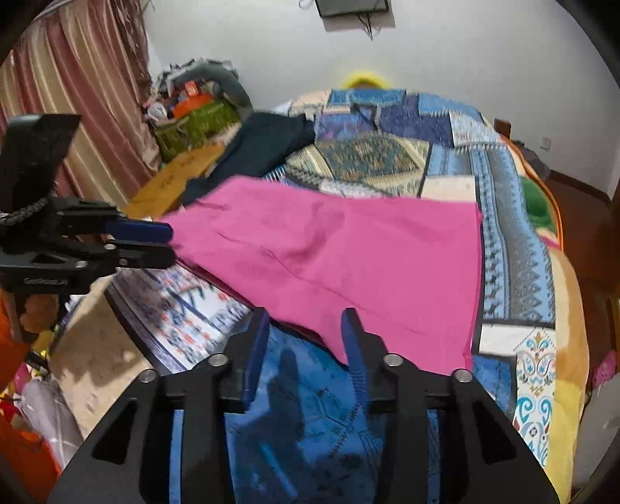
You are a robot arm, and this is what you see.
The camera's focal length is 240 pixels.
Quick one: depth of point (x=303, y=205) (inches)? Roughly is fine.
~11 inches
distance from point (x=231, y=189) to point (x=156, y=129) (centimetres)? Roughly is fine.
~180 centimetres
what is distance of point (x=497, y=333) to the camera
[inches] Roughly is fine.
~6 inches
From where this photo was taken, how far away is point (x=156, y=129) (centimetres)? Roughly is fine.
~143 centimetres
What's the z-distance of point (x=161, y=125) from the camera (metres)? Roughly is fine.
~1.36 metres
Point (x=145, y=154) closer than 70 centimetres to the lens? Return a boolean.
false
